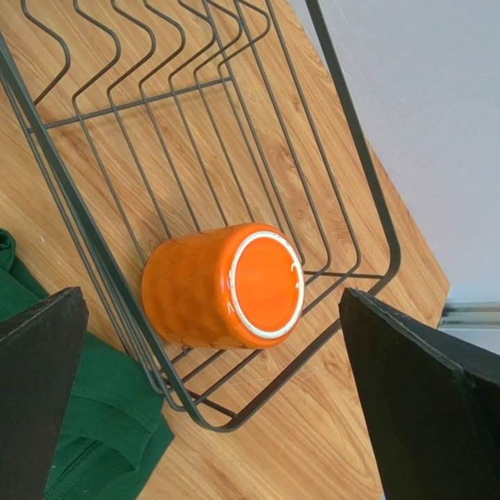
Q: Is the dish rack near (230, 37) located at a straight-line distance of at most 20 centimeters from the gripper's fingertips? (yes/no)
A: no
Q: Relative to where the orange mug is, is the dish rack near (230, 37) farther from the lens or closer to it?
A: farther
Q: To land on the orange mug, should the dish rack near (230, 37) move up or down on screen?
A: down
